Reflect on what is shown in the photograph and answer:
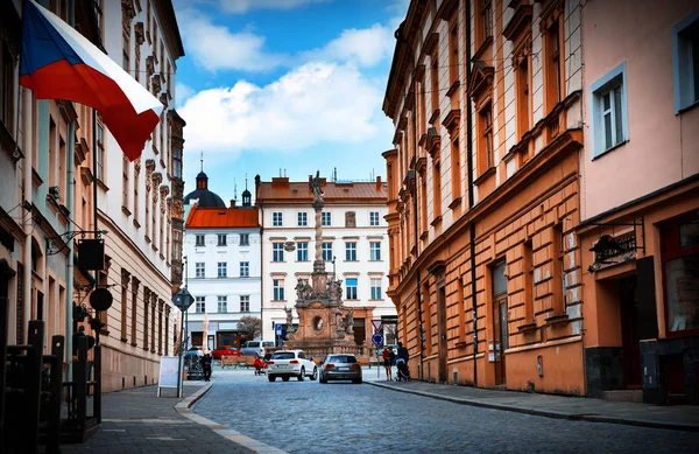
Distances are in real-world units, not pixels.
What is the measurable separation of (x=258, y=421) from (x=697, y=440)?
8702 millimetres

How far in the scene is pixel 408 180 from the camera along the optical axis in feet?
153

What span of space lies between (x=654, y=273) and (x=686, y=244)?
1.19 metres

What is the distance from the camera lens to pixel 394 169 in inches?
2275

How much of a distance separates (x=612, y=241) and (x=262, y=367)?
48.5 metres

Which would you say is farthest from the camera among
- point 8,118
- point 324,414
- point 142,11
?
point 142,11

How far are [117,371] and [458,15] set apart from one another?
15.9 metres

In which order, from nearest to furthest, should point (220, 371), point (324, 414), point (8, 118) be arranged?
point (8, 118), point (324, 414), point (220, 371)

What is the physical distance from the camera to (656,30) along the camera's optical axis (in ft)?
59.6

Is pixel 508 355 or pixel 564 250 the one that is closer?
pixel 564 250

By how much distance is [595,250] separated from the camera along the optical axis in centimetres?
2012

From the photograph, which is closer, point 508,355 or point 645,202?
point 645,202

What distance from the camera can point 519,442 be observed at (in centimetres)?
1298

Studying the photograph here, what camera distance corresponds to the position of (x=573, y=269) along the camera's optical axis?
22.0 metres

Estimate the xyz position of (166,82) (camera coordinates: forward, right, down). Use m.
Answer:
(51.31, -8.91, -7.01)

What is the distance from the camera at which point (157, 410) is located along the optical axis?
2203cm

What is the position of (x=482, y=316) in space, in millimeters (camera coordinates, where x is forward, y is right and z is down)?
(30688, 3873, 2604)

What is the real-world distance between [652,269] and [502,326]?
1103cm

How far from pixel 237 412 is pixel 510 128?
10.2 m

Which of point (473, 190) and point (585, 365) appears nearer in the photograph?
point (585, 365)

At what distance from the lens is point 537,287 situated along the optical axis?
24750 mm

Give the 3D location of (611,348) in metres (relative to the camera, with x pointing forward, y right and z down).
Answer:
(20.55, 5.08, 2.36)

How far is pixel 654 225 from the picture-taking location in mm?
18250
